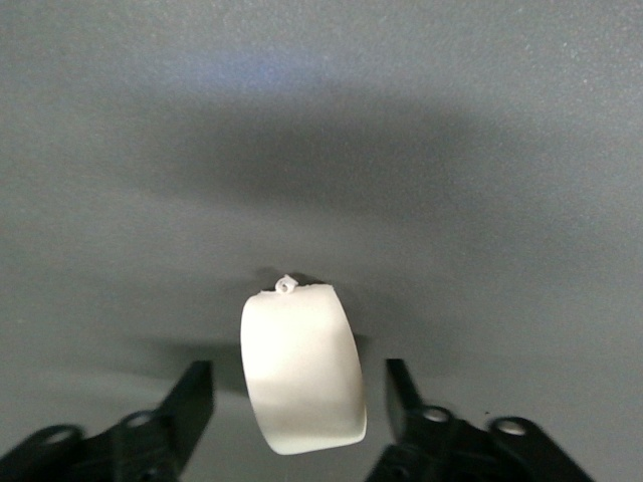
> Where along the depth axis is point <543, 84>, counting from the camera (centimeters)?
approx. 12.0 cm
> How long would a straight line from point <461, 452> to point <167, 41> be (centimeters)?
approx. 13.9 cm
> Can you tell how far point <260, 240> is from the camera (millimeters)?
approx. 138 mm
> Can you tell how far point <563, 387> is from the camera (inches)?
approx. 7.2 in
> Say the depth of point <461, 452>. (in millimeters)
approx. 103 mm
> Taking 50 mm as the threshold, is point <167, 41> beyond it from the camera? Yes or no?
yes
